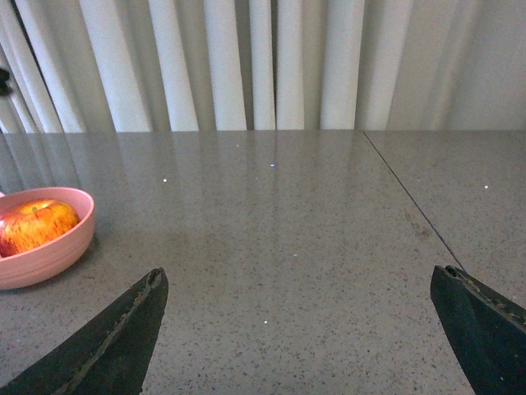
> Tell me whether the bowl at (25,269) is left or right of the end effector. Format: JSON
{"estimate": "left"}
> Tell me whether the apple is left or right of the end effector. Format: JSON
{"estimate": "left"}
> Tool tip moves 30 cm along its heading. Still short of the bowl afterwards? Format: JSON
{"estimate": false}
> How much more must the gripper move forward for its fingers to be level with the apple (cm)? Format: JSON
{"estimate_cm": 16.3}
